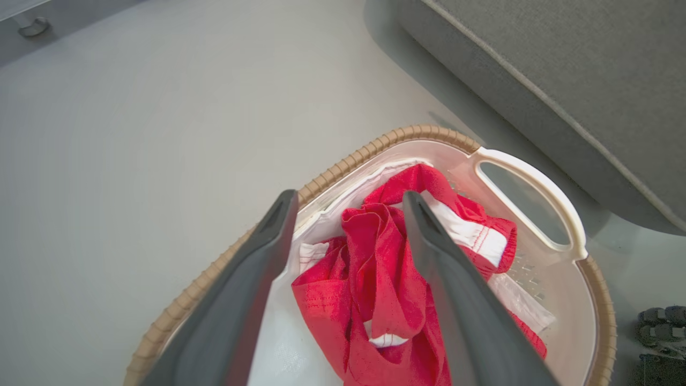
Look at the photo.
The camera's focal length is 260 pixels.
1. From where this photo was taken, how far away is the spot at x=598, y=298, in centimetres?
Maybe 18 centimetres.
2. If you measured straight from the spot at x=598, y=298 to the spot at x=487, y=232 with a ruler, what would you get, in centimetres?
The distance is about 11 centimetres.
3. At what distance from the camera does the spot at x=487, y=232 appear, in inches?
Depth: 7 inches.
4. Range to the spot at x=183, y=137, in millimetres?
The camera is 314 millimetres from the spot at x=183, y=137.
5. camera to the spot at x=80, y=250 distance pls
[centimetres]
I'd say 25 centimetres.
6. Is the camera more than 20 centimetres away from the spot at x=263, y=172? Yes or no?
Yes.
